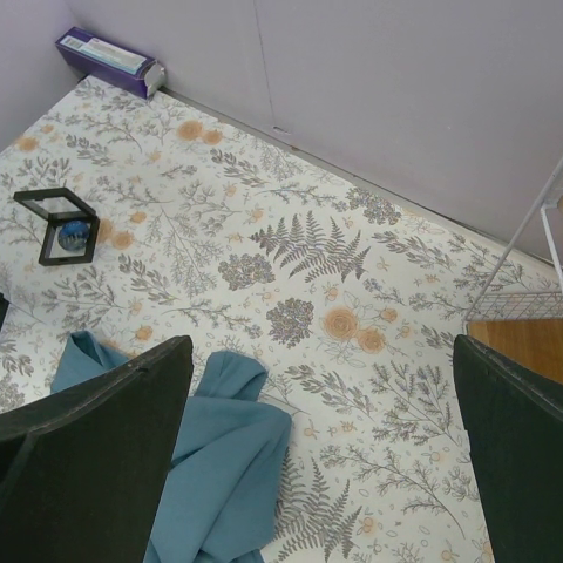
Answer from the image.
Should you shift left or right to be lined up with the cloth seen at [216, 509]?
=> Left, no doubt.
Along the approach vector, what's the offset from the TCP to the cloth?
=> That'd be 0.030 meters.
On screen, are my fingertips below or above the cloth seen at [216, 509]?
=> The fingertips appear above the cloth seen at [216, 509] in the photo.
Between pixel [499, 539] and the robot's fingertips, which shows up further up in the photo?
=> The robot's fingertips are further up in the photo.
